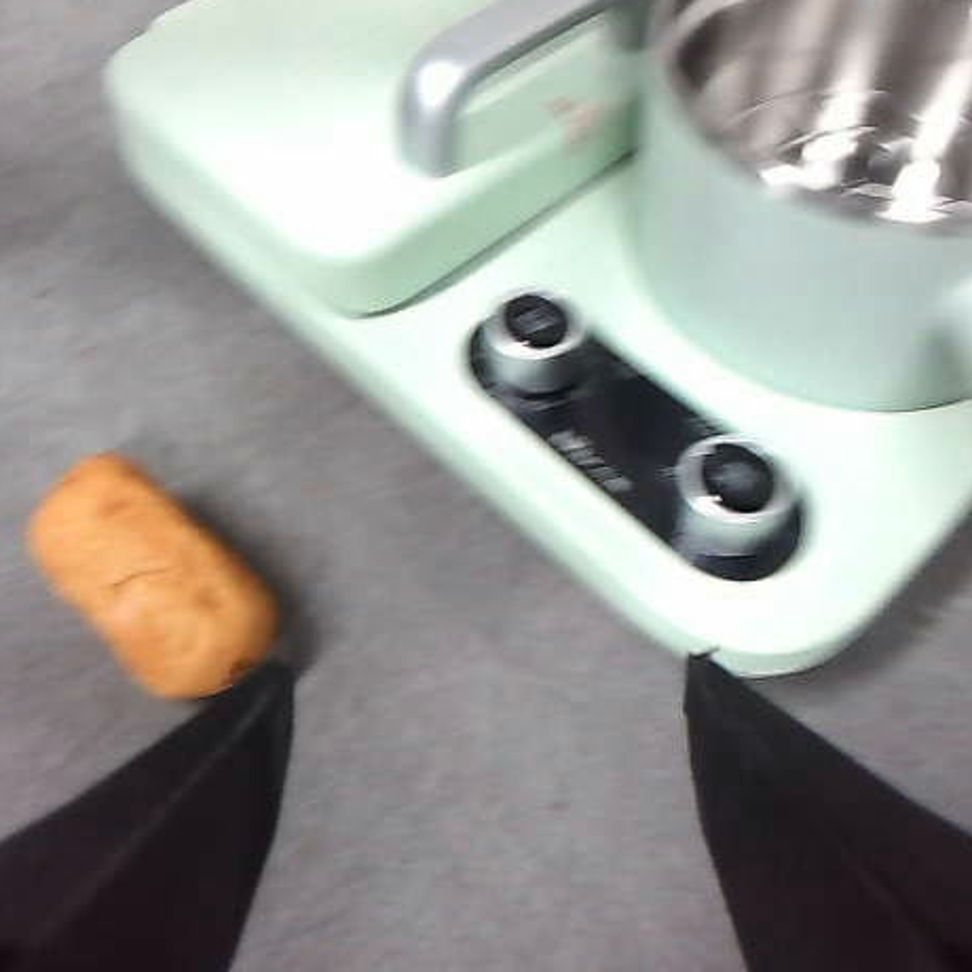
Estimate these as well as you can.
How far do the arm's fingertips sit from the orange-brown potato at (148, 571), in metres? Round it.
Around 0.20 metres, I'd say.
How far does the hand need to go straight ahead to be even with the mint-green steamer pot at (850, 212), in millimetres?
That'd be 167 millimetres.
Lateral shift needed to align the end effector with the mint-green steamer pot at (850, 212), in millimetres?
Roughly 100 millimetres to the right for the mint-green steamer pot at (850, 212).
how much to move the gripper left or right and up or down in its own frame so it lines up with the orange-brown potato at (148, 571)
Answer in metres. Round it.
To center the orange-brown potato at (148, 571) on the tool axis, the gripper moves 0.11 metres to the left and 0.07 metres down.
